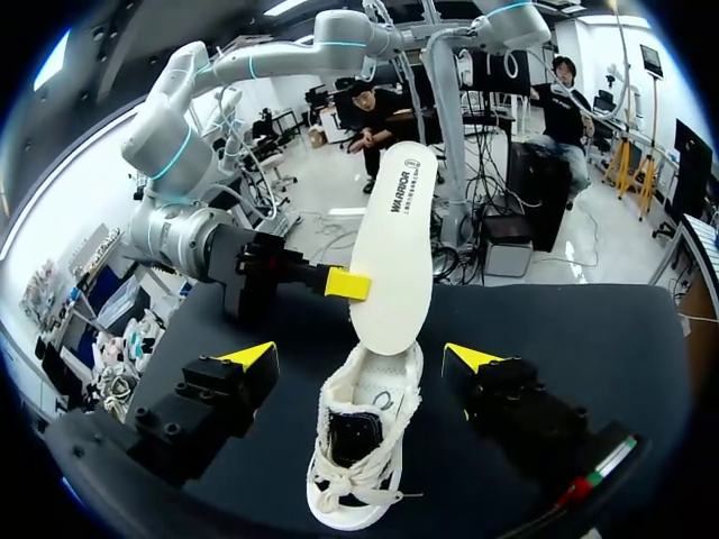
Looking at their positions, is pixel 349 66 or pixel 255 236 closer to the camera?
pixel 255 236

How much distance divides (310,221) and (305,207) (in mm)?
332

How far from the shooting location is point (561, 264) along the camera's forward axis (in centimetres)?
111.4

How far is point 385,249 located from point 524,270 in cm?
111.3

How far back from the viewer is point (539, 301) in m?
0.279

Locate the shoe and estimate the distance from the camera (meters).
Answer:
(362, 450), 0.152 meters

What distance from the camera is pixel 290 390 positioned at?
0.287m

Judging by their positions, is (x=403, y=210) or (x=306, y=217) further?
(x=306, y=217)

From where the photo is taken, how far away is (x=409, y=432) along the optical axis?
0.713 feet

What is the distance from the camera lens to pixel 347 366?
8.66 inches

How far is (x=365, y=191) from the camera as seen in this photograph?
2193 mm

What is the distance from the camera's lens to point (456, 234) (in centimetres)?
118.2

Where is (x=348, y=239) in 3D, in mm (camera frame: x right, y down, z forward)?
(-96, -179, 1763)

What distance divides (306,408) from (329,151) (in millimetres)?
3853

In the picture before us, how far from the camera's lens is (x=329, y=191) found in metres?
2.436

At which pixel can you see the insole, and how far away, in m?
(393, 225), 0.227 m

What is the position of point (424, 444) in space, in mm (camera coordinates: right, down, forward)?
(70, 203, 203)

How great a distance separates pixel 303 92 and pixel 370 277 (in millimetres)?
6999

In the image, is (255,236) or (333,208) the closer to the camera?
(255,236)
